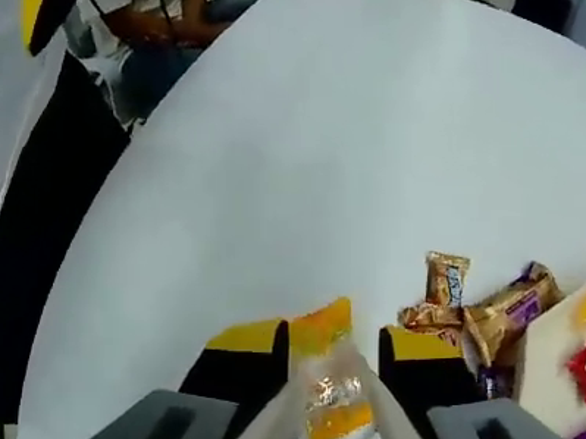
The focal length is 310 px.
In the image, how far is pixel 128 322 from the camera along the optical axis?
0.178 m

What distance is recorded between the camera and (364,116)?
9.68 inches

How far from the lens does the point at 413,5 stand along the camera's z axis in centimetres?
35.9

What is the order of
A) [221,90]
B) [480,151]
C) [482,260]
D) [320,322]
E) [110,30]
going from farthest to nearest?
[110,30], [221,90], [480,151], [482,260], [320,322]

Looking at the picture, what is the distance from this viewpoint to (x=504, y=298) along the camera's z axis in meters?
0.152

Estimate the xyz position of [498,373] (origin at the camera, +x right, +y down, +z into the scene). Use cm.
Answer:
(11.5, 9.6, 13.6)

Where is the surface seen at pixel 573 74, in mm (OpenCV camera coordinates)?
(415, -206, 279)

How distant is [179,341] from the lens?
0.171m

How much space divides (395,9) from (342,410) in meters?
0.466

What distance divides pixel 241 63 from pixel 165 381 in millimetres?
296

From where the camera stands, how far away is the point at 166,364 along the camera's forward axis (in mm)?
165

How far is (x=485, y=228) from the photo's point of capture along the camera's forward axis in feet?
0.622

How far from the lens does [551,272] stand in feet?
0.546

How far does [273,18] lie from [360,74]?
0.169m

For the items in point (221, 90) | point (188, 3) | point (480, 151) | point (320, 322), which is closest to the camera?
point (320, 322)

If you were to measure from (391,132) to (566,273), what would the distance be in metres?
0.185

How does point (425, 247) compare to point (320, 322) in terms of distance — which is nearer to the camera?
point (320, 322)

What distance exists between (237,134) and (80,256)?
165 mm

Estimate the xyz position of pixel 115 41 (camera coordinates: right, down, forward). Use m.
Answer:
(-0.530, -0.480, 0.673)

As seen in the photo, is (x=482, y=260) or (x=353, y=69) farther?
(x=353, y=69)

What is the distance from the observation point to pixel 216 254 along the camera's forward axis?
0.646 ft

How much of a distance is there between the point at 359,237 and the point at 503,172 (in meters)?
0.138

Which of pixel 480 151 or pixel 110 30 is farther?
pixel 110 30
